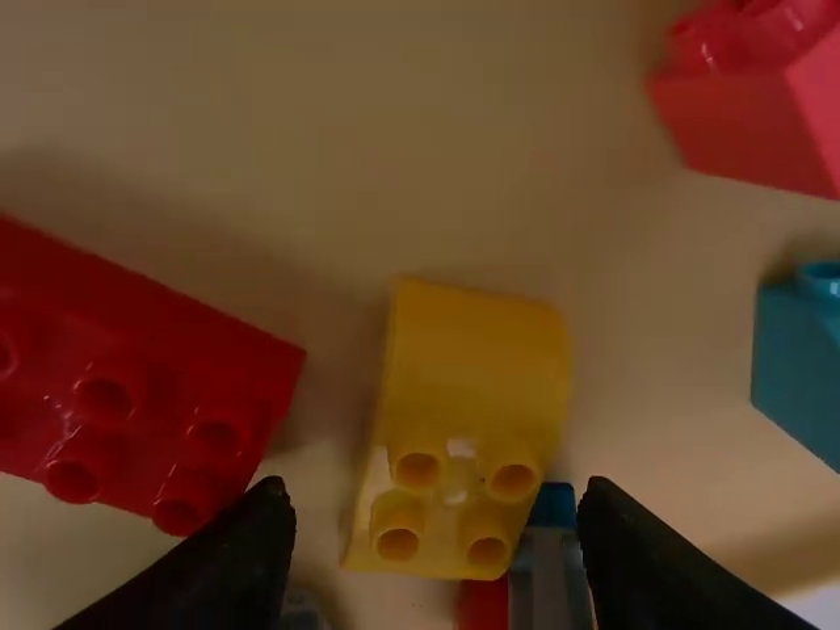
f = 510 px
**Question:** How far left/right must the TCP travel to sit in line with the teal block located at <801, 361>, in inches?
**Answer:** 2.8in right, roughly.

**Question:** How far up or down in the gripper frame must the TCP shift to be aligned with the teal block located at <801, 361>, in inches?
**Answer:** The gripper should go 0.9in up.

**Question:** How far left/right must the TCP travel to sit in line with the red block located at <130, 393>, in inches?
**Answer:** 1.8in left, roughly.

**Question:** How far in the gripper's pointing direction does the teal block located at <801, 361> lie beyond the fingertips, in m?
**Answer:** I'd say 0.014m.

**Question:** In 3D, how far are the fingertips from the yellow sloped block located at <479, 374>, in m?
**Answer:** About 0.029m straight-line.

